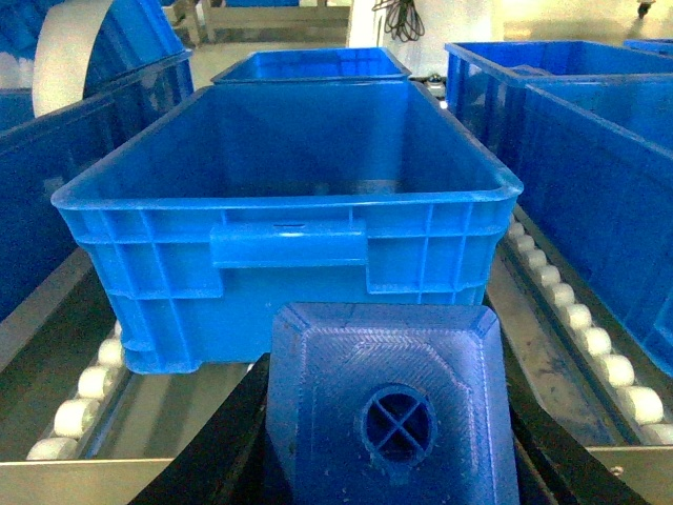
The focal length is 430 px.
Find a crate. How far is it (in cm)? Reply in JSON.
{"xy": [190, 230], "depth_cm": 28.8}
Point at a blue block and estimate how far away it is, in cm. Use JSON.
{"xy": [389, 412], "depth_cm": 6.6}
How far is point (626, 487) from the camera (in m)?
0.06
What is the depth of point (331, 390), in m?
0.07
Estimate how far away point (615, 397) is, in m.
0.37
